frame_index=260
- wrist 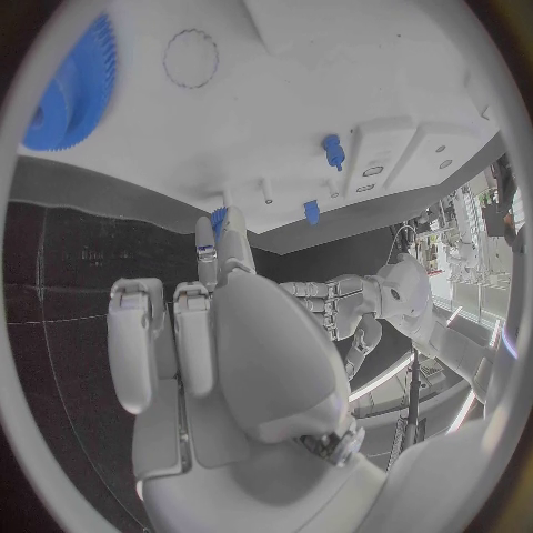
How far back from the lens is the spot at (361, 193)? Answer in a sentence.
The distance from the camera to the spot at (361, 193) comes out to 18.4 centimeters.
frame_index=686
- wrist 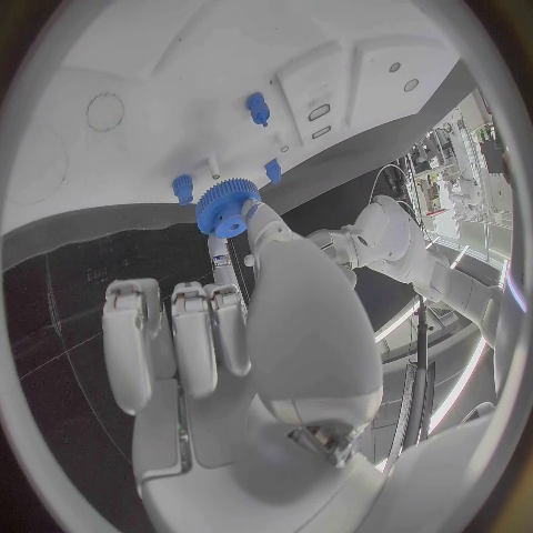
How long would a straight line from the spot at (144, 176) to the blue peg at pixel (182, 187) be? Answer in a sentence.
The straight-line distance between the spot at (144, 176) and the blue peg at pixel (182, 187) is 4.1 centimeters.
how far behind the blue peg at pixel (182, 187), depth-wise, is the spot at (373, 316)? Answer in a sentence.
From the camera, the spot at (373, 316) is more distant than the blue peg at pixel (182, 187) by 83.6 centimeters.
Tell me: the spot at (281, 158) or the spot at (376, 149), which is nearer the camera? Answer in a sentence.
In the comparison between the spot at (281, 158) and the spot at (376, 149), the closer to the camera is the spot at (281, 158).
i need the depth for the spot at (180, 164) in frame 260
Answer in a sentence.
The image puts the spot at (180, 164) in frame 260 at a depth of 9.1 centimeters.
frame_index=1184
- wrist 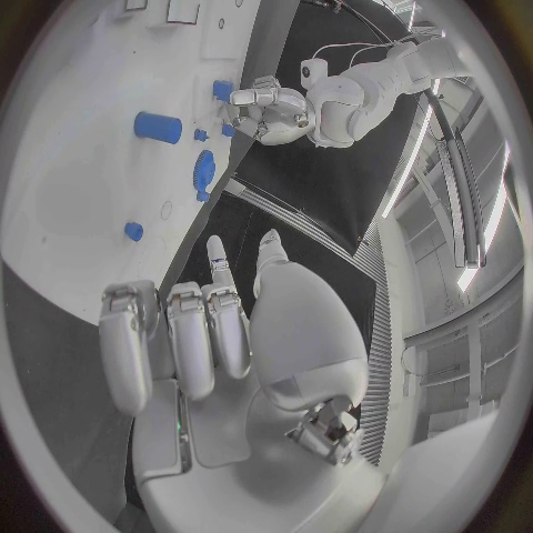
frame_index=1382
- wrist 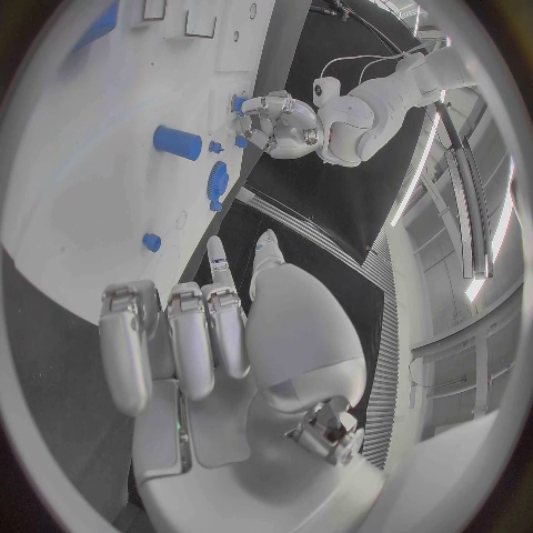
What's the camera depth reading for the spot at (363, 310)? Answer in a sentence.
Looking through the camera, the spot at (363, 310) is about 112.4 centimeters away.
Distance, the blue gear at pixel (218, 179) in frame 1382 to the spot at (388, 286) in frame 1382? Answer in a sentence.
The actual distance between the blue gear at pixel (218, 179) in frame 1382 and the spot at (388, 286) in frame 1382 is close to 190.8 centimeters.
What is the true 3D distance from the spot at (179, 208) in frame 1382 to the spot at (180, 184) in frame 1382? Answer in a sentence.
The distance from the spot at (179, 208) in frame 1382 to the spot at (180, 184) in frame 1382 is 2.7 centimeters.
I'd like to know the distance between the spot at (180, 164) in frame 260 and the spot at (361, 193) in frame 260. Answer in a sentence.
The segment joining the spot at (180, 164) in frame 260 and the spot at (361, 193) in frame 260 has a length of 23.0 centimeters.
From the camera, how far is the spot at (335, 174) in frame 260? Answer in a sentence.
From the lens, the spot at (335, 174) in frame 260 is about 14.5 centimeters away.
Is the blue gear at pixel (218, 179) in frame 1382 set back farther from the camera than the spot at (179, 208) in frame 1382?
yep
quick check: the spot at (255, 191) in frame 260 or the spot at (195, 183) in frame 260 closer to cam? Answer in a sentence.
Between the spot at (195, 183) in frame 260 and the spot at (255, 191) in frame 260, the nearer to the camera turns out to be the spot at (195, 183) in frame 260.
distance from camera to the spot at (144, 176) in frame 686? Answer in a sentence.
The spot at (144, 176) in frame 686 appears at a camera distance of 10.2 centimeters.
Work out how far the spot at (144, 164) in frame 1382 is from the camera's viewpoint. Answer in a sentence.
The camera is separated from the spot at (144, 164) in frame 1382 by 8.8 centimeters.
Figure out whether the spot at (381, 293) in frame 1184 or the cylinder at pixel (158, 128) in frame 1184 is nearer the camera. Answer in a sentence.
The nearer to the camera, of the cylinder at pixel (158, 128) in frame 1184 and the spot at (381, 293) in frame 1184, is the cylinder at pixel (158, 128) in frame 1184.
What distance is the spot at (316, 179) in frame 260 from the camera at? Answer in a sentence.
Looking through the camera, the spot at (316, 179) in frame 260 is about 15.2 centimeters away.
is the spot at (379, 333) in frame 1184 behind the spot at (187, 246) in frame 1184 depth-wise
yep
